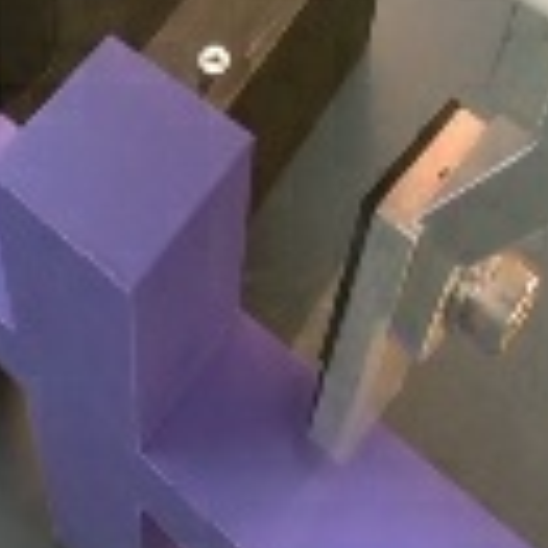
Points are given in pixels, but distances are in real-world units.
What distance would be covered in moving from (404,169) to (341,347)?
0.03 m

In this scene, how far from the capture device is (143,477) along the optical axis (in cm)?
14.4

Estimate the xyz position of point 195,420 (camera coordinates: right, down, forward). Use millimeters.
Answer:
(-14, 19, 144)

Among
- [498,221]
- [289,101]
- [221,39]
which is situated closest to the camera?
[498,221]

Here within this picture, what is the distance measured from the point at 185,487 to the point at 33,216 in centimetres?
4.4

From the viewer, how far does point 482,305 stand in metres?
0.13

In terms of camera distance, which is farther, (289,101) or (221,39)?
(221,39)

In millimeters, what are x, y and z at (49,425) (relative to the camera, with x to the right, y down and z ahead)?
(-45, 23, 161)

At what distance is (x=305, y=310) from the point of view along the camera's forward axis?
0.791 ft

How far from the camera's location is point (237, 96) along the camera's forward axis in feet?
0.69

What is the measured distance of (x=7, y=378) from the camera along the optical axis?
0.722 ft

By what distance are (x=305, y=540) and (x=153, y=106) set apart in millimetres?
58

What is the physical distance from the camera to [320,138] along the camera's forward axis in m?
0.27

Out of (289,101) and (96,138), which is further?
(289,101)

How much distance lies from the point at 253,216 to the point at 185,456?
0.393 ft

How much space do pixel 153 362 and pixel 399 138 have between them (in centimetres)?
16.3

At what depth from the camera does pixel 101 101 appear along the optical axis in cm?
13.1

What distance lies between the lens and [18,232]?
0.412 feet

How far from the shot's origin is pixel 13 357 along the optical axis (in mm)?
155

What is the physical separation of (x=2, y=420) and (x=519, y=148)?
152mm

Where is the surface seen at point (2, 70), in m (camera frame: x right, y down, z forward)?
(-0.052, -0.030, 0.155)

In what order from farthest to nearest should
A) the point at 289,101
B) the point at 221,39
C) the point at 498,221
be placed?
1. the point at 221,39
2. the point at 289,101
3. the point at 498,221
